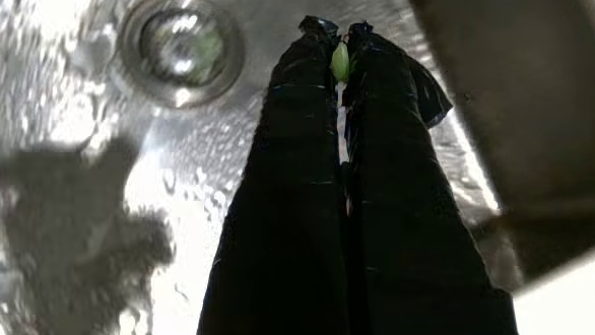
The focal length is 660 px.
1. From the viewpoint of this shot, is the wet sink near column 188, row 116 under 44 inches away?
Yes
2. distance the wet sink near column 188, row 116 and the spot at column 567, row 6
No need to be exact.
Roughly 13 inches
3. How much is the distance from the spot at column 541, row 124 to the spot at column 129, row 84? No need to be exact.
Roughly 14 inches
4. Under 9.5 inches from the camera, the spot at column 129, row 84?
No
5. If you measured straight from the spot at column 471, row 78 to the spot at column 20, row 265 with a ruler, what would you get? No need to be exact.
Roughly 16 inches
